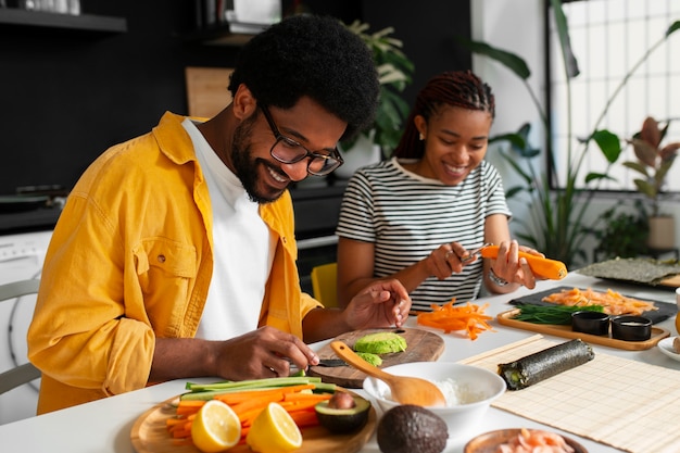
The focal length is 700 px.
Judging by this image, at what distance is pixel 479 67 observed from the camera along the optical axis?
4.85m

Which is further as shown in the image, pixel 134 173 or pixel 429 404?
pixel 134 173

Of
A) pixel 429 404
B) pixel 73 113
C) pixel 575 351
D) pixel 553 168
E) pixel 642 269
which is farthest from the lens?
pixel 553 168

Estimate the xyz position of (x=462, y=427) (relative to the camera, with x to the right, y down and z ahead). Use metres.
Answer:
(0.18, 0.30, 1.06)

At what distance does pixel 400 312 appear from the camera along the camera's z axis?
168cm

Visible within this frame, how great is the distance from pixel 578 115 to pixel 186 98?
2875 millimetres

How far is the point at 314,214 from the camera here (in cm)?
402

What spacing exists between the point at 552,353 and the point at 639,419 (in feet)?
0.81

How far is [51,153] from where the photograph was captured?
374 centimetres

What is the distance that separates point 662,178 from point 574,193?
692mm

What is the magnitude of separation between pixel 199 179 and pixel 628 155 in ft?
13.6

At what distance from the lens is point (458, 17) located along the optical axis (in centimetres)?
481

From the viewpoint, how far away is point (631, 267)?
7.34 ft

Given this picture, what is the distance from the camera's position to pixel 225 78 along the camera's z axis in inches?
170

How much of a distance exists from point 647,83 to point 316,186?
97.6 inches

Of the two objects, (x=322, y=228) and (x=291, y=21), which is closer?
(x=291, y=21)

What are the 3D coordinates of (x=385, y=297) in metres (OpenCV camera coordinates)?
(0.11, 0.17, 1.65)

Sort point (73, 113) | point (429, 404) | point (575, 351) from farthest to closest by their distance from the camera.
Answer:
point (73, 113), point (575, 351), point (429, 404)

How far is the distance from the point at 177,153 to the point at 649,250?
369 cm

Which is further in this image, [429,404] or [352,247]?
[352,247]

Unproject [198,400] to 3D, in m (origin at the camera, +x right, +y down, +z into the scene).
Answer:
(-0.22, 0.28, 1.11)

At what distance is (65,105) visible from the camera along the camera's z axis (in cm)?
379

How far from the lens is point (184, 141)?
1.59 metres
